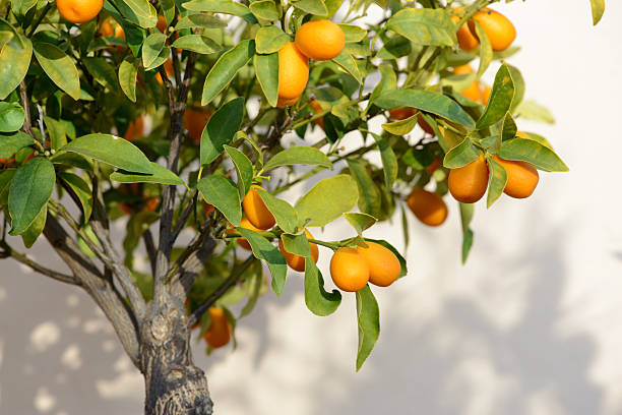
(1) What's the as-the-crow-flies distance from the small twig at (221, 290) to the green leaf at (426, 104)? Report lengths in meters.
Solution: approx. 0.227 meters
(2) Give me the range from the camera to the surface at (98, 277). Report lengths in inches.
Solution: approx. 29.3 inches
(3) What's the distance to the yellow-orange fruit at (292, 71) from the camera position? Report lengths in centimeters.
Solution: approx. 59.0 centimeters
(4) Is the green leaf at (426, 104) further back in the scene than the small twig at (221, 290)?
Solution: no
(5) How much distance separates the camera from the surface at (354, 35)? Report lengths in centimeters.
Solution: approx. 62.9 centimeters
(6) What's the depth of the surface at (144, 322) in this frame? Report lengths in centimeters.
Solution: approx. 71.2 centimeters
